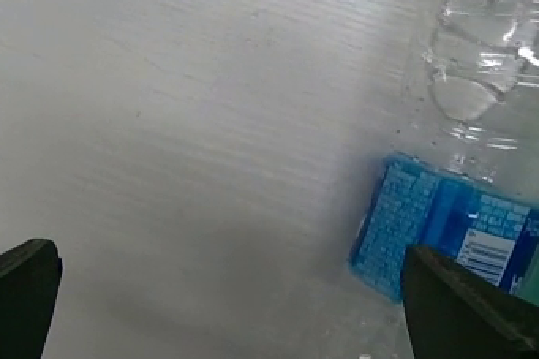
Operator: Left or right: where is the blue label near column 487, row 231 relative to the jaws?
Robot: Right.
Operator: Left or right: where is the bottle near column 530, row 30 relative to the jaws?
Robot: Right.
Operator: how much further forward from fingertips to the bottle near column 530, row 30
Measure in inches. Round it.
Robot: 4 inches.
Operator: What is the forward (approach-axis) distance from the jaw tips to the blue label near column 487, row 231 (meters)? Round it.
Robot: 0.03 meters.
